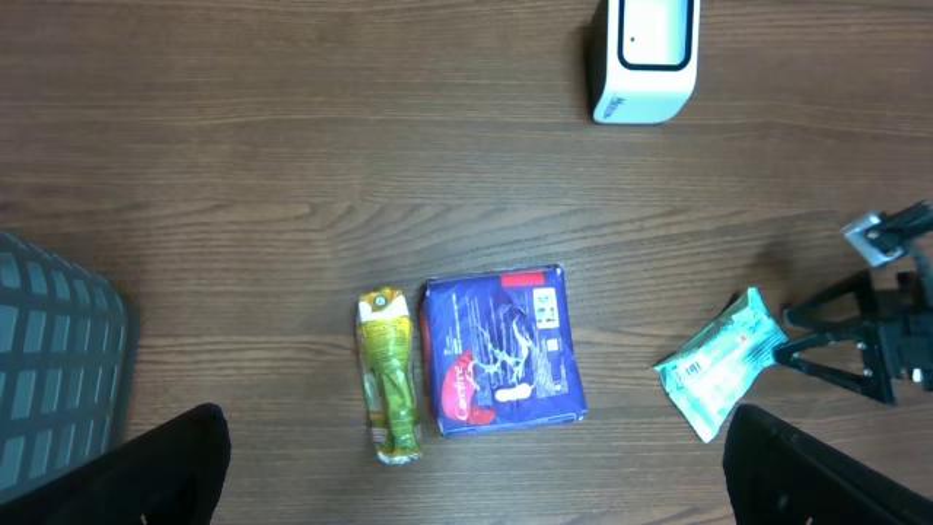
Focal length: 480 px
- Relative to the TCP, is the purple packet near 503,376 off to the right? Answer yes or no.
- Yes.
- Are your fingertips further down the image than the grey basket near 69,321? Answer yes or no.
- Yes.
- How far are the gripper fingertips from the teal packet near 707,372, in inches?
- 16.0 in.
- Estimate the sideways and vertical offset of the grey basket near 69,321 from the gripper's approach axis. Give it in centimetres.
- 26.6 cm to the left, then 9.9 cm down.
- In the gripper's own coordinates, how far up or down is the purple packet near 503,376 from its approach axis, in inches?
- 6.8 in down.
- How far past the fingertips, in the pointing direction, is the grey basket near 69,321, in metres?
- 0.191 m.
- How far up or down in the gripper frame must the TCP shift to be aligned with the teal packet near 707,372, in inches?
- 8.2 in down.
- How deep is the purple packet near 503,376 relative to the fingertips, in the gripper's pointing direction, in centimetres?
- 22.7 cm.
